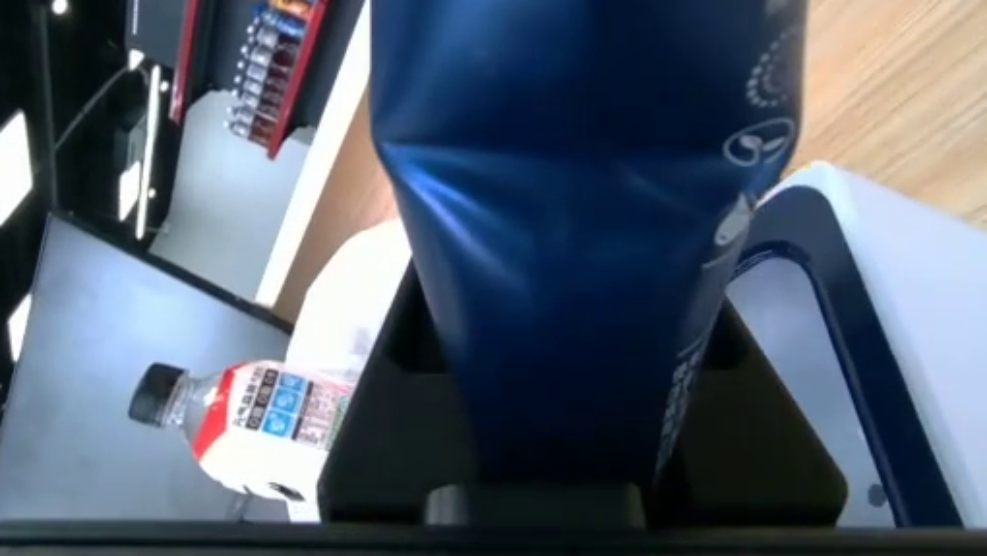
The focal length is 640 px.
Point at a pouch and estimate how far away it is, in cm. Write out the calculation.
Location: (579, 148)
Opposite edges: (386, 167), (782, 167)
Size in the image = 782 − 386 = 396 px
Physical size ≈ 3.3 cm
Distance = focal length × physical size / size in the image = 640 × 3.3 / 396 = 5.3 cm
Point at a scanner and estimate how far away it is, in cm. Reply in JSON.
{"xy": [927, 343], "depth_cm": 12.0}
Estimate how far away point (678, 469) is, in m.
0.070
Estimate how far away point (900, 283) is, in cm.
12.8
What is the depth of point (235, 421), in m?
0.329
